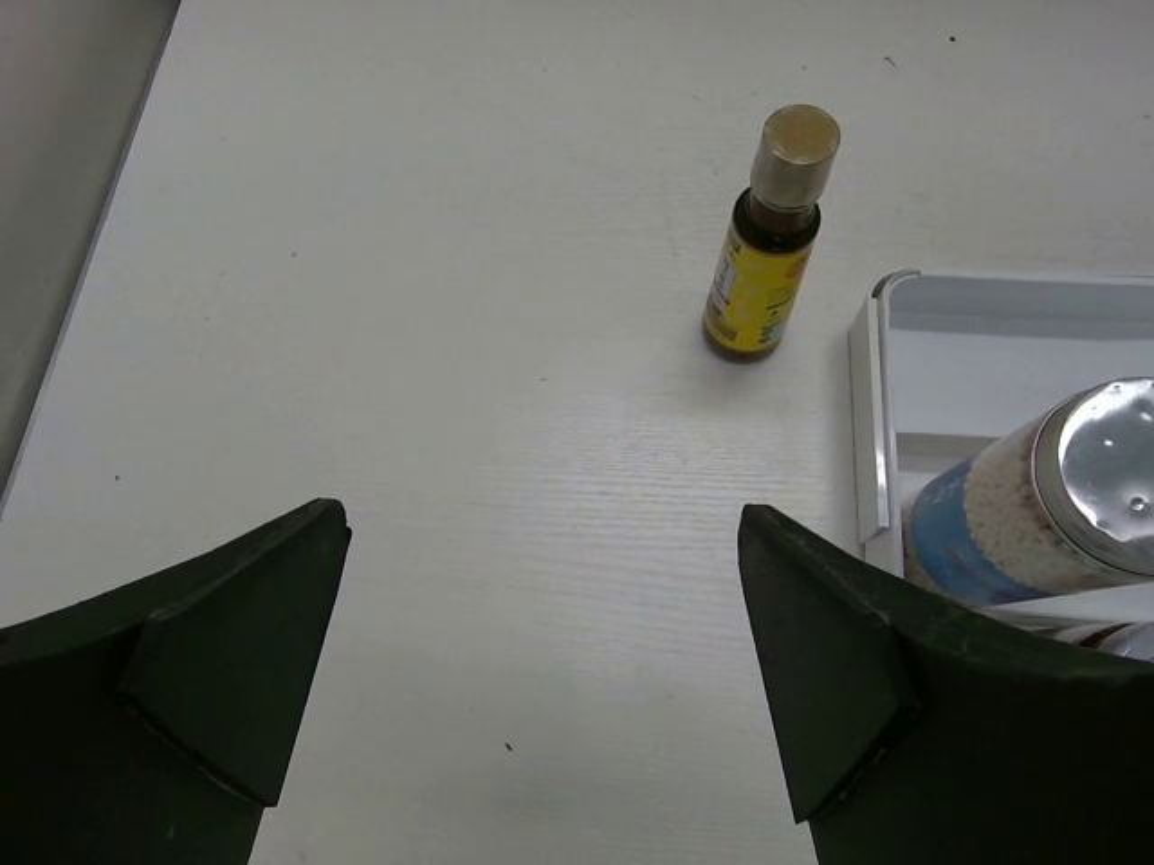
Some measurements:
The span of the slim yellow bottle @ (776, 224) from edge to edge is 4 cm.
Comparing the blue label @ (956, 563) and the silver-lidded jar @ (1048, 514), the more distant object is the blue label.
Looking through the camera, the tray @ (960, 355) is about 37 cm away.
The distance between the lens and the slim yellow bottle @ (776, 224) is 28 cm.
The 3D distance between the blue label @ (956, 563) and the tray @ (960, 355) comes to 15 cm.
